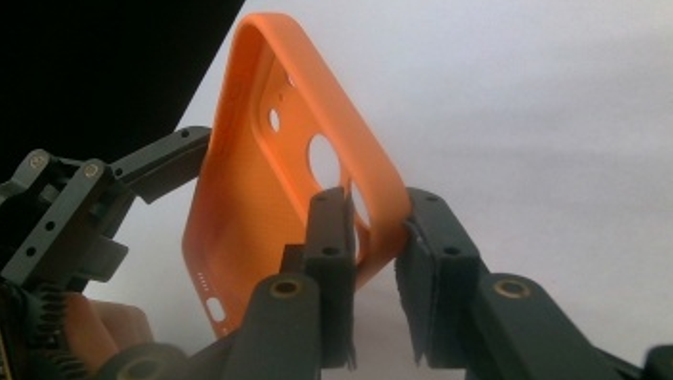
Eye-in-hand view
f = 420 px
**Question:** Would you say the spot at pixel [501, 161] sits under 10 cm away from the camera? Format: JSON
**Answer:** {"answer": false}

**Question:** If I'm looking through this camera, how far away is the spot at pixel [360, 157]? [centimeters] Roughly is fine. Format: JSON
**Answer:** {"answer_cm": 8}

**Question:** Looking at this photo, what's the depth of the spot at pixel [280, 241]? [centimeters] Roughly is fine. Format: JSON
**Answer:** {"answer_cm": 14}

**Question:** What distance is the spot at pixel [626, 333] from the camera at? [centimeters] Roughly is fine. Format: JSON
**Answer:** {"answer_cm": 15}

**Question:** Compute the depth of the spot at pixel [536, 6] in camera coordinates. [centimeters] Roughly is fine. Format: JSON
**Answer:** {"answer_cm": 24}

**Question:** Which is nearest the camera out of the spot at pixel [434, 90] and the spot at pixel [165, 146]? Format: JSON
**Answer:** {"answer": "spot at pixel [165, 146]"}

